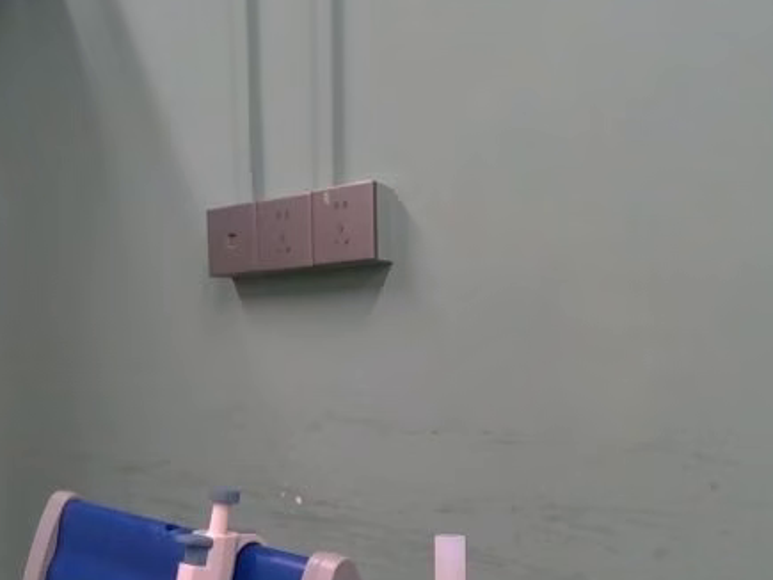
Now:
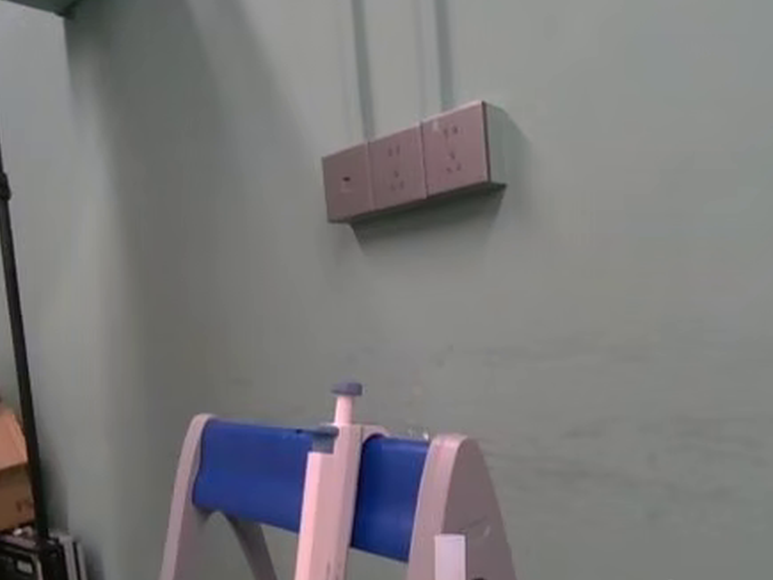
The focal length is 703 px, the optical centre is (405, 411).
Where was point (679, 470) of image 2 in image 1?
[542, 553]
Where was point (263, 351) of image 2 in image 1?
[131, 397]
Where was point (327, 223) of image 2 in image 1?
[209, 277]
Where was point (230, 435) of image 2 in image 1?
[92, 520]
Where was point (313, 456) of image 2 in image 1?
[185, 568]
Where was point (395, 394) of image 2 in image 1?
[269, 455]
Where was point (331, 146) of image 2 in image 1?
[217, 200]
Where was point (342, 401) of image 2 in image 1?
[218, 508]
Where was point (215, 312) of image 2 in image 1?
[81, 350]
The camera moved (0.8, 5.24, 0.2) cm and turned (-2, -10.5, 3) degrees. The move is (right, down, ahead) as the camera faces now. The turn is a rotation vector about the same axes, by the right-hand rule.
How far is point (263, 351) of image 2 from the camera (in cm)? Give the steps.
In image 1: (131, 397)
Lens distortion: small
Corrected for the turn = (131, 397) rotated by (2, 10.5, -3) degrees = (270, 384)
Parallax in y = 384 - 351 = 33 px
Pixels from centre = 384 - 411 = -27 px
Depth = (focal length * move down - pixels from centre * move ahead) / parallax = (703 * 5.24 - (-27) * 0.2) / 33 = (3683.72 - (-5.4)) / 33 = 3689.12 / 33 = 111.8 cm
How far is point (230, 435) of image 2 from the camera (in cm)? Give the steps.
In image 1: (92, 520)
Lens distortion: small
Corrected for the turn = (92, 520) rotated by (2, 10.5, -3) degrees = (242, 501)
Parallax in y = 501 - 435 = 66 px
Pixels from centre = 501 - 411 = 90 px
Depth = (focal length * move down - pixels from centre * move ahead) / parallax = (703 * 5.24 - 90 * 0.2) / 66 = (3683.72 - 18) / 66 = 3665.72 / 66 = 55.5 cm
